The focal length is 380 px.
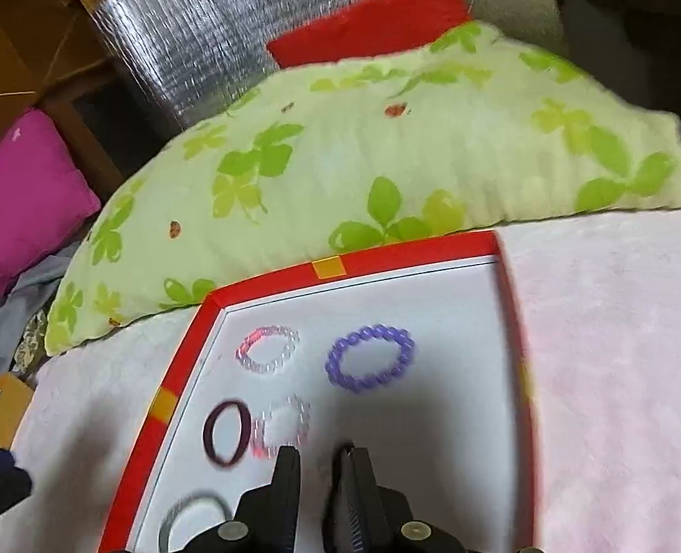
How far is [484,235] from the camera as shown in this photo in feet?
0.881

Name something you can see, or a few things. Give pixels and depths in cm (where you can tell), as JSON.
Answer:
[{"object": "red-rimmed white tray", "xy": [181, 380], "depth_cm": 29.9}, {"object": "purple bead bracelet", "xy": [371, 358]}, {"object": "clear pink-clasp bead bracelet", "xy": [270, 349]}, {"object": "dark red ring", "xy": [225, 433]}, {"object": "green clover pillow", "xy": [374, 155], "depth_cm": 31.4}, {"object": "silver ring", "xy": [194, 520]}]

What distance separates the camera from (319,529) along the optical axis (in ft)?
0.567

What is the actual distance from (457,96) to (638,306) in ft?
0.724

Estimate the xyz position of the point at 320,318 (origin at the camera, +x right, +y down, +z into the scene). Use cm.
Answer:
(-1.6, 3.3, 30.1)

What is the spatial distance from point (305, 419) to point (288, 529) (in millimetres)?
164

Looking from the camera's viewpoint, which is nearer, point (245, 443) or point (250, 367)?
point (245, 443)

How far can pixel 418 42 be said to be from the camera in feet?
2.081

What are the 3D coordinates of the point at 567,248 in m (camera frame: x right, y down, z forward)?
(0.183, -0.032, 0.272)

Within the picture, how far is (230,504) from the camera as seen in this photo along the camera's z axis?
20.1 centimetres

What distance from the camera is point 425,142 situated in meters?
0.298

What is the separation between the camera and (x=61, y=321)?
47.7cm

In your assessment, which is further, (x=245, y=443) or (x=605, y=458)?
(x=245, y=443)

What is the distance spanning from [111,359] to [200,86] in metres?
0.731

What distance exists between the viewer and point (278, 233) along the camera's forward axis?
1.160 ft

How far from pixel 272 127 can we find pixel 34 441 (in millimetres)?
509

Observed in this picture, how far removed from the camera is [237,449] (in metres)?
0.233

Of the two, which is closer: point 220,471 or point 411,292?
point 220,471
